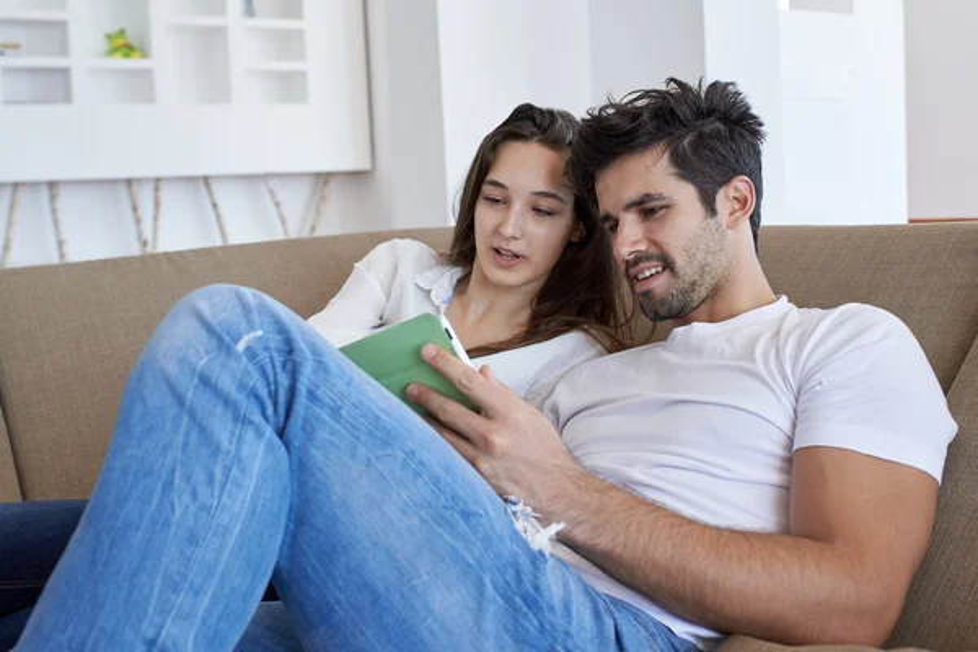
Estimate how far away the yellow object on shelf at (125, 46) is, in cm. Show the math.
Edges: (104, 52), (143, 52)
Real size ≈ 10.5 cm
Size in pixels = 143 - 104 = 39 px
Focal length ≈ 1160 px
Distance from the camera = focal length · real size / size in pixels = 1160 · 10.5 / 39 = 312.3 cm
